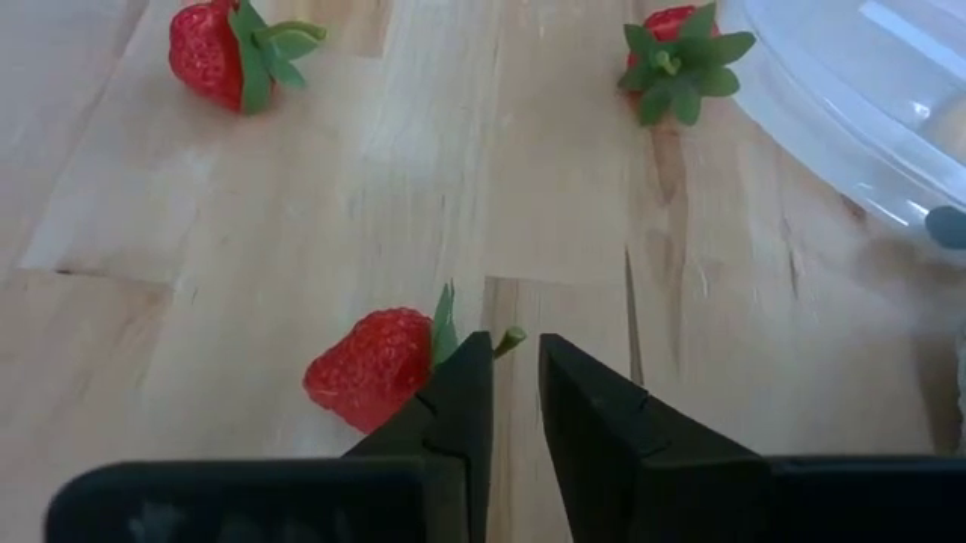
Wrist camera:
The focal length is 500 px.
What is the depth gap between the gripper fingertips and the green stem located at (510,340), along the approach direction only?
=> About 2.6 cm
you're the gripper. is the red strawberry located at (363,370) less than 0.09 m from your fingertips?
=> Yes
